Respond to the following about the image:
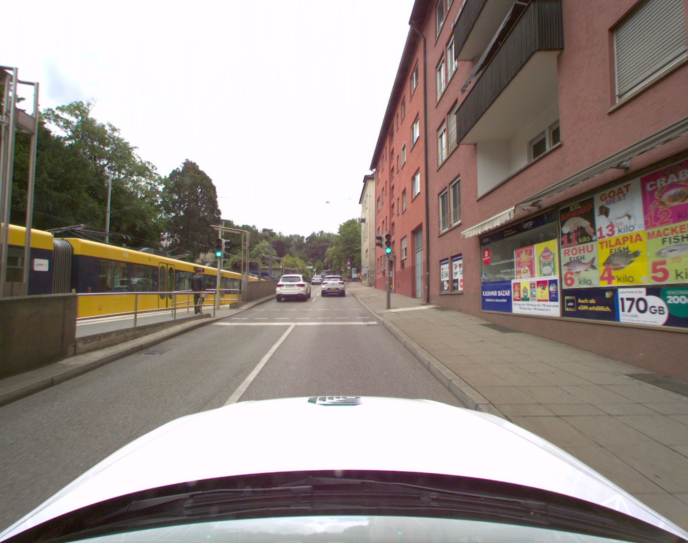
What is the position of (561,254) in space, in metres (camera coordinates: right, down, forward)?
(4.14, -0.32, 6.36)

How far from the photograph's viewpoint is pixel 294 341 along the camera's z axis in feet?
24.4

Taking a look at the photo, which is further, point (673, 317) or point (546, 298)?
point (546, 298)

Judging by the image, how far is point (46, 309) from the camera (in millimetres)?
4853

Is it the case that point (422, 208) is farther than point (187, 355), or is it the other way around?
point (422, 208)

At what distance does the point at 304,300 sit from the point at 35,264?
41.4 ft

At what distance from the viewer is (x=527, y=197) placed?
672 cm

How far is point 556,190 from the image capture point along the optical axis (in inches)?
229

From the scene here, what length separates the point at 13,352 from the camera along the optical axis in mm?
4352

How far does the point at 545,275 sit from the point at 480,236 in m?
3.13

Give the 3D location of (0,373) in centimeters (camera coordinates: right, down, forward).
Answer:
(-461, 136, 412)

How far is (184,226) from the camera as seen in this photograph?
53302mm

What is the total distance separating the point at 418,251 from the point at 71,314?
15.1 meters

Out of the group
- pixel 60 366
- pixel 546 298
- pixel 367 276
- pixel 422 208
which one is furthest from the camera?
pixel 367 276

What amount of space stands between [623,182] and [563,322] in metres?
2.58

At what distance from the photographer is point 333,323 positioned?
10.2 meters

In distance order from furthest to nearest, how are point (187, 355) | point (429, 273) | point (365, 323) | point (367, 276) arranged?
1. point (367, 276)
2. point (429, 273)
3. point (365, 323)
4. point (187, 355)

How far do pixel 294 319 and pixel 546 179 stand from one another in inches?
317

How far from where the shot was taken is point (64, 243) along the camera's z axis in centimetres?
925

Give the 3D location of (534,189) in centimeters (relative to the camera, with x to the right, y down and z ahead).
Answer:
(412, -174, 720)

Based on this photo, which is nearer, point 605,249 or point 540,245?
point 605,249

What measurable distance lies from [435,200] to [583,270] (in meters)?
8.62

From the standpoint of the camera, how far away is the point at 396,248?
22.3m
